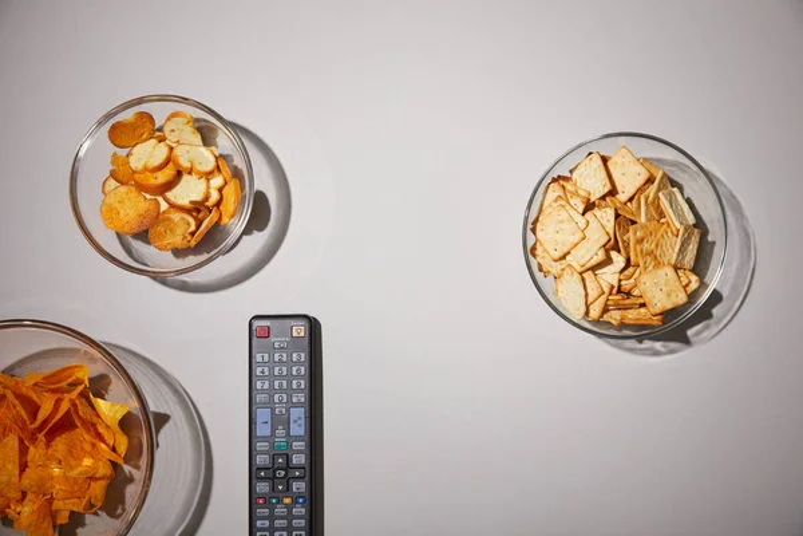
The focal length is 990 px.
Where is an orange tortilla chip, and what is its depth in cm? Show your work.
Location: (114, 421)
Opposite edges: (101, 398), (125, 456)
Apparent size = √((125 - 101)² + (456 - 398)²) = 63 px
Real size ≈ 4.1 cm
Depth = focal length × real size / apparent size = 990 × 4.1 / 63 = 64.4 cm
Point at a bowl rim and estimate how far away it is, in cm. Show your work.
Location: (712, 280)
Opposite edges: (597, 136), (656, 334)
Apparent size = √((656 - 597)² + (334 - 136)²) = 207 px
Real size ≈ 13.7 cm
Depth = focal length × real size / apparent size = 990 × 13.7 / 207 = 65.5 cm
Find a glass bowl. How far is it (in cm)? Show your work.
Location: (691, 192)
Opposite edges: (560, 315), (699, 165)
Apparent size = √((699 - 560)² + (315 - 165)²) = 205 px
Real size ≈ 13.9 cm
Depth = focal length × real size / apparent size = 990 × 13.9 / 205 = 67.1 cm
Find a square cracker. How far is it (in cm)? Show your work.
Location: (627, 173)
Opposite edges: (622, 146), (629, 197)
Apparent size = √((629 - 622)² + (197 - 146)²) = 51 px
Real size ≈ 3.4 cm
Depth = focal length × real size / apparent size = 990 × 3.4 / 51 = 66.0 cm
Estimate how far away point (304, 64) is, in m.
0.69
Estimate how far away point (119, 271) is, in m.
0.70
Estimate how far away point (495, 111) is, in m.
0.69
